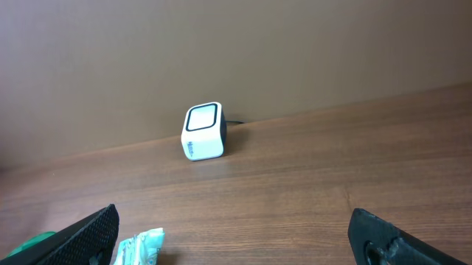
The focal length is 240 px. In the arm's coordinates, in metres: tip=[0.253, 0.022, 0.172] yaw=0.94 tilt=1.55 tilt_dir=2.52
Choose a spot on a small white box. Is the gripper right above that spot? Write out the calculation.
Small white box: at (203, 131)
Going straight down, the gripper lands: below the image
Gap right in the image ≈ -0.101 m
Gap up in the image ≈ 0.386 m
Image right, in the arm's axes = (cos(yaw), sin(yaw)) = (cos(0.94), sin(0.94)) = (0.590, 0.808)
Image up, in the arm's axes = (-sin(yaw), cos(yaw)) = (-0.808, 0.590)
Move = gap right × image right + gap up × image up = -0.101 × (0.590, 0.808) + 0.386 × (-0.808, 0.590) = (-0.371, 0.146) m
Goal = tip + move = (0.253, 0.022) + (-0.371, 0.146) = (-0.118, 0.168) m
Length of the move = √((-0.371)² + 0.146²) = 0.399 m
Lined up (within 0.02 m)? 0.399 ≥ 0.02, so no
